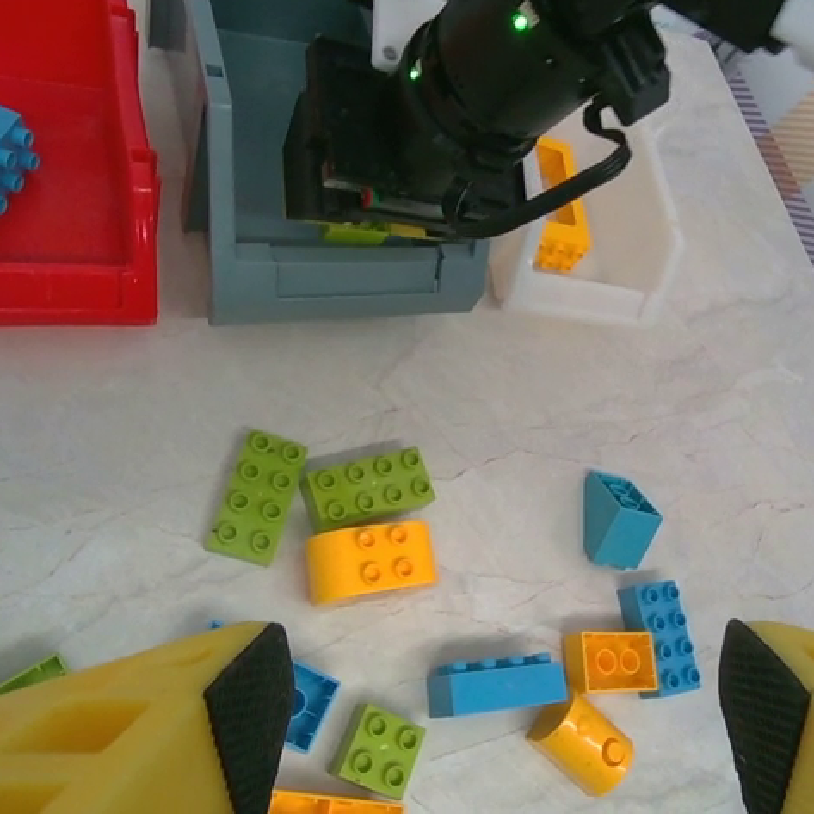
<question>Should an alarm that triggers when the small light blue brick at column 620, row 517 is right of the gripper in the camera view stay silent?</question>
<answer>no</answer>
<question>If the image gets a direction arrow showing which way the green brick at column 376, row 487 must move to reach the gripper, does it point right or left?</question>
<answer>right</answer>
<question>To drag the long blue brick at column 651, row 606 away from the centre of the photo, which way should it be pulled, right or left?</question>
<answer>right</answer>
<question>Hauling the green brick at column 376, row 487 over to the long blue brick at column 651, row 606, which side of the green brick at column 376, row 487 is the trailing side, left or right?</question>
<answer>left</answer>
<question>If you counted objects on each side of the photo's vertical midline, which side's count, right or left, would leave out the small light blue brick at column 620, row 517?</question>
<answer>left</answer>
